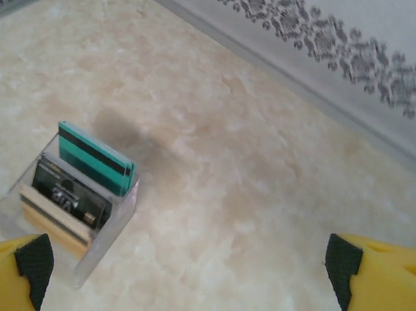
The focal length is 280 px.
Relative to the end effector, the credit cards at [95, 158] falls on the left.
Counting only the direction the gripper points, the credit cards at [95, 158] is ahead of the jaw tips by 17.9 centimeters.
